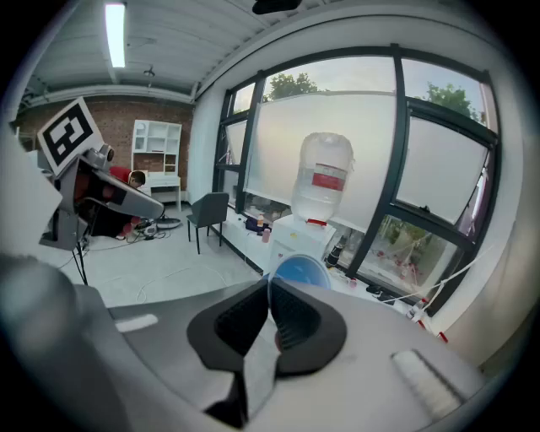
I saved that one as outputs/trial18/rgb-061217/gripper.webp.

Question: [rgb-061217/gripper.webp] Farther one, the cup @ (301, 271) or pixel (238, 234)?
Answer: pixel (238, 234)

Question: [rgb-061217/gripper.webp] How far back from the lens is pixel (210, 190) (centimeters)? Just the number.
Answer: 226

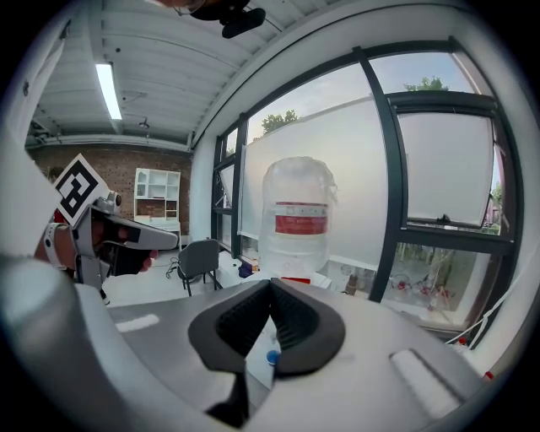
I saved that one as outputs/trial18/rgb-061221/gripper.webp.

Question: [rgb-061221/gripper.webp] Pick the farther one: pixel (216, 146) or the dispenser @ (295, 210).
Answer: pixel (216, 146)

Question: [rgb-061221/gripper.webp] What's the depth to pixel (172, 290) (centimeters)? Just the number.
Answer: 123

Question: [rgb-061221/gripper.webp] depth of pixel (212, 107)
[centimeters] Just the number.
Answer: 150

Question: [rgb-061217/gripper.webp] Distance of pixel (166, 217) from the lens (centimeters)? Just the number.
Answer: 185

